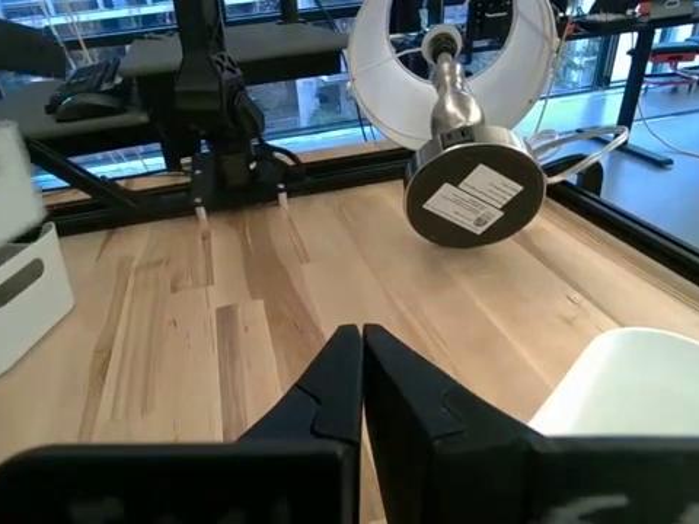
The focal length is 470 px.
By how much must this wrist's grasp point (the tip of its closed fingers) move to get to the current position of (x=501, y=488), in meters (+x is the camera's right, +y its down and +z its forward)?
(0.010, 0.001, -0.067)

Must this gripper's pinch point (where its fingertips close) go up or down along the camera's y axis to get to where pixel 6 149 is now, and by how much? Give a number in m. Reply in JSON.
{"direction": "up", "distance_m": 0.102}

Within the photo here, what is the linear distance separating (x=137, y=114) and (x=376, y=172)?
0.489 m

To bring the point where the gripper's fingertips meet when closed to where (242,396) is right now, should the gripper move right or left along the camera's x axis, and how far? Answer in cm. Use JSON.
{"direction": "left", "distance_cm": 8.0}

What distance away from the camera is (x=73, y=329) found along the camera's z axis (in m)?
0.405

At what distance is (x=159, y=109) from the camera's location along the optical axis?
830 millimetres

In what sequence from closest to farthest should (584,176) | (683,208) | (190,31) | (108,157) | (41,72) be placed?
(41,72), (190,31), (584,176), (108,157), (683,208)

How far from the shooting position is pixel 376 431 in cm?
8.9

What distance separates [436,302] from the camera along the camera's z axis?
417mm

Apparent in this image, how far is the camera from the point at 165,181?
27.04 inches

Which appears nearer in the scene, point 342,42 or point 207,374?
point 207,374

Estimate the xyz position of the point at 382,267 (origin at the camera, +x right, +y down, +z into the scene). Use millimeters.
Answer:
(31, 5, 467)

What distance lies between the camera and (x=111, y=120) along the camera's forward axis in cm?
82.2

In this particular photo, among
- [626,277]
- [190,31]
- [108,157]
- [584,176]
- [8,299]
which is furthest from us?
[108,157]

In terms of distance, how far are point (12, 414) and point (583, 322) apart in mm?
438

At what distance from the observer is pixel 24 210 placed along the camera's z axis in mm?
354

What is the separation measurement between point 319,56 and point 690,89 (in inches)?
161.42

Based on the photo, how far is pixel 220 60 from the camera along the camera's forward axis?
538mm

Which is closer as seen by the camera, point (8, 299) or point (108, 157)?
point (8, 299)

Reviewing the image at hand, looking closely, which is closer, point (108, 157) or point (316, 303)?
point (316, 303)

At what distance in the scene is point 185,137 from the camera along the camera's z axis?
2.785 ft

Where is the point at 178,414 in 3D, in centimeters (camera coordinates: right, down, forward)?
(-11.9, 10.6, 32.1)

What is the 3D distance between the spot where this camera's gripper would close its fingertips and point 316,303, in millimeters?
316

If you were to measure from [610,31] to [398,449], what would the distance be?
289.3 centimetres

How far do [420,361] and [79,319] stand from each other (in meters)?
0.424

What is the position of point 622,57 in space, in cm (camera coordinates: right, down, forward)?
(204.9, -154.2, 367.1)

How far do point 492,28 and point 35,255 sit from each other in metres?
2.192
